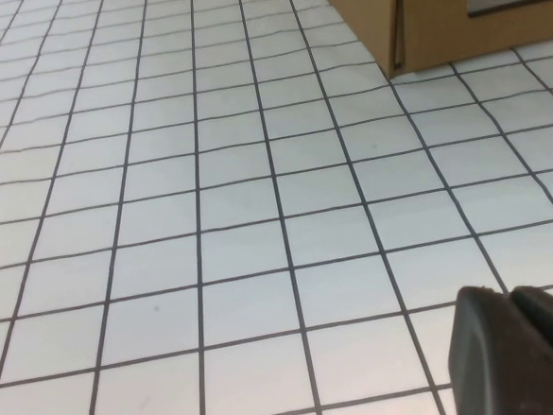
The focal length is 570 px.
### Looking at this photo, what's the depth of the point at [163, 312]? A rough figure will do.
From the lens, the point at [163, 312] is about 28 cm away.

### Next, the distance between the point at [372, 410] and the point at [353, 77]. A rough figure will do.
The point at [372, 410] and the point at [353, 77] sit about 27 cm from each other.

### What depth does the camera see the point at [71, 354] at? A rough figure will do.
Relative to the camera, the point at [71, 354] sits at a depth of 27 cm.

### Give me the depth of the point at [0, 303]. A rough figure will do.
The camera sees the point at [0, 303] at a depth of 30 cm.

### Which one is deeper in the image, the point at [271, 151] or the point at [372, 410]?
Comparing the point at [372, 410] with the point at [271, 151], the object at greater depth is the point at [271, 151].

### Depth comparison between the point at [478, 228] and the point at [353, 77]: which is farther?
Of the pair the point at [478, 228] and the point at [353, 77], the one farther out is the point at [353, 77].

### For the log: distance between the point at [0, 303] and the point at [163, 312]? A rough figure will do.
From the point at [0, 303] to the point at [163, 312] it is 9 cm.

